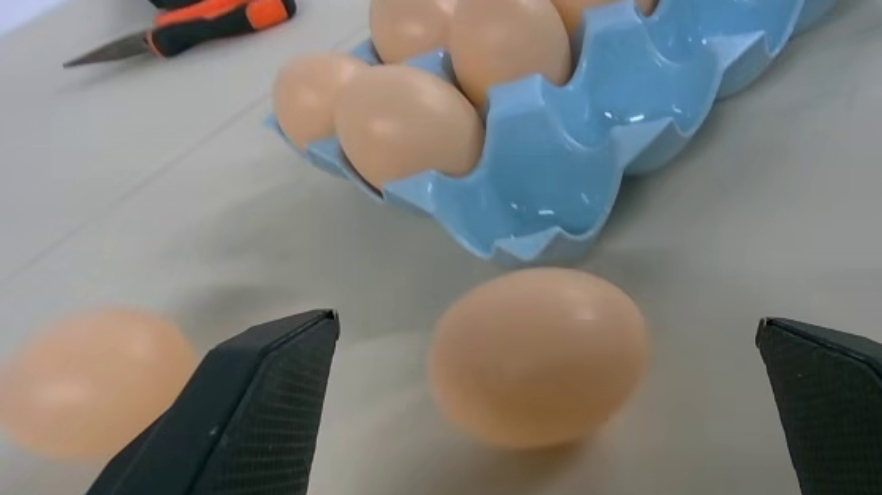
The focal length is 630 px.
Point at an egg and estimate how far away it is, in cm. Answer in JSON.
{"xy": [540, 355], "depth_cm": 12.1}
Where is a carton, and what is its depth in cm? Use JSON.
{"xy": [553, 166], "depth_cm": 18.0}
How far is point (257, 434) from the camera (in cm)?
6.9
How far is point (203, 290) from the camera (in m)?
0.225
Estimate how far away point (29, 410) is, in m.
0.154
